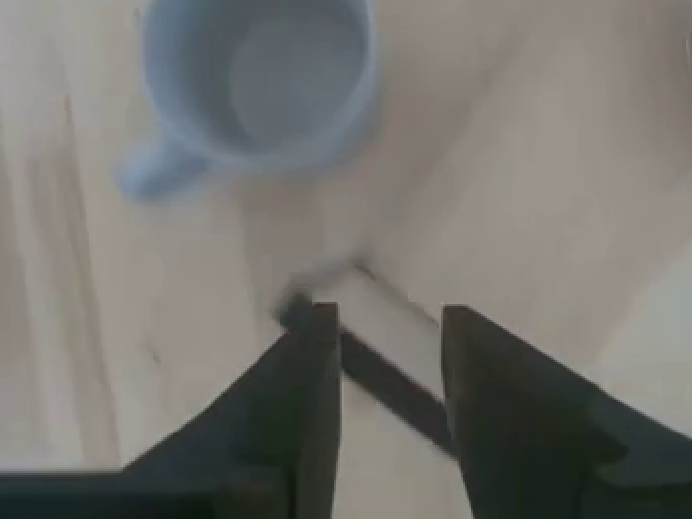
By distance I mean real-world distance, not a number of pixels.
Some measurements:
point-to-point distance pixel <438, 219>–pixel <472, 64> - 9.6 centimetres
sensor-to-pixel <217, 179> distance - 37.1 centimetres
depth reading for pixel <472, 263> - 30.6 centimetres
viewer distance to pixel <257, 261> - 37.0 centimetres
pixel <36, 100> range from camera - 38.8 centimetres
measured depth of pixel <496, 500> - 8.4 centimetres
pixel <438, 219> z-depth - 30.8 centimetres
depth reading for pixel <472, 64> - 34.4 centimetres
